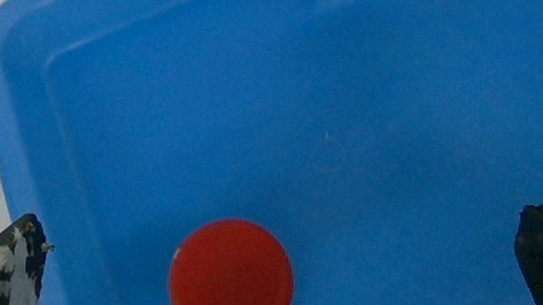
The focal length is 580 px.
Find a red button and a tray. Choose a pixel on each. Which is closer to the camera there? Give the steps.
Red button: pixel (231, 284), depth: about 17.4 cm
Tray: pixel (23, 89), depth: about 26.9 cm
Compare the depths: 17.4 < 26.9
Answer: red button
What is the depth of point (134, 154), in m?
0.271
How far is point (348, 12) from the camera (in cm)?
29.0
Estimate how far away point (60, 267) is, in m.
0.225
